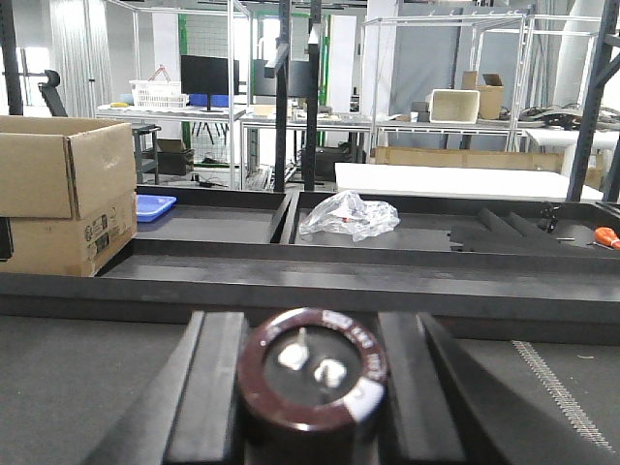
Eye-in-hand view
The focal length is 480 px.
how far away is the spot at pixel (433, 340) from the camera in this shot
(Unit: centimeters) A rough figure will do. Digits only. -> 10
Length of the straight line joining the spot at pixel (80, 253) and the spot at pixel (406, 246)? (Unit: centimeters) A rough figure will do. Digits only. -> 92
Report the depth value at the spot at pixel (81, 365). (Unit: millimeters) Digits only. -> 672
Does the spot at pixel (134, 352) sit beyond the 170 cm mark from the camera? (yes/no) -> No.
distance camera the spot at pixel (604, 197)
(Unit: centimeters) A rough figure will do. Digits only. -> 183
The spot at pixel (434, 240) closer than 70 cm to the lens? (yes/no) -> No.
